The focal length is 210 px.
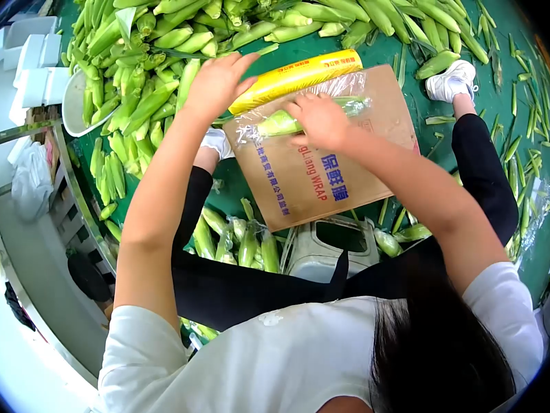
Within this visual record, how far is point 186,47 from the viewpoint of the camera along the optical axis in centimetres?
44.4

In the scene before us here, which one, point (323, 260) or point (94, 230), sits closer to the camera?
point (323, 260)

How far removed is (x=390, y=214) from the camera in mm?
665

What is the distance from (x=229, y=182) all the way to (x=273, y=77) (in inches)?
15.29

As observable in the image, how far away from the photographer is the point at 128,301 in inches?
7.39

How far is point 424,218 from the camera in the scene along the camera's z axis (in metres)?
0.240

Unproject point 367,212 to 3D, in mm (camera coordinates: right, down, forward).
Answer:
(314, 20, 669)

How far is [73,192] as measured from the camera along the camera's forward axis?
0.732 m

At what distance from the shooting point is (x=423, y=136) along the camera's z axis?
562 mm

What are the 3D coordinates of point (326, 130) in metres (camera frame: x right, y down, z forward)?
(0.091, -0.132, 0.347)

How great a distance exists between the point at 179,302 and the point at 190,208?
0.236m

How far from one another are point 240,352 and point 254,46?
776 millimetres

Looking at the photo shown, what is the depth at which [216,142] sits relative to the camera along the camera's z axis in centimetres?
59.0

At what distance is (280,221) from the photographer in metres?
0.536

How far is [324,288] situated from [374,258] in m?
0.223

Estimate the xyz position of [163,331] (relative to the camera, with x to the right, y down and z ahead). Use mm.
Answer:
(-114, 134, 171)

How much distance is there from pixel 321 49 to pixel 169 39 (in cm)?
47.1

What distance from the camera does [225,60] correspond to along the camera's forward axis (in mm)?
276

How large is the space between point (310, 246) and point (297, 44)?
619 mm
